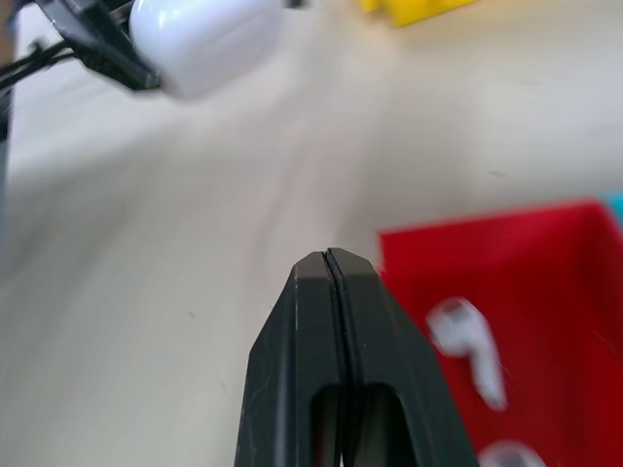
1. Report the depth value at the spot at (337, 358). (in cm)
6.0 centimetres
2. Looking at this photo, what's the depth of the spot at (334, 258) (cm)?
8.7 centimetres
3. Can you tell how far the spot at (283, 212) is from the camera (cm)?
22.6 centimetres
4. Estimate the camera's range to the spot at (109, 17). (in cm)
12.3 centimetres
5. Estimate the distance between the camera and the spot at (458, 360). (in cm)
15.2 centimetres
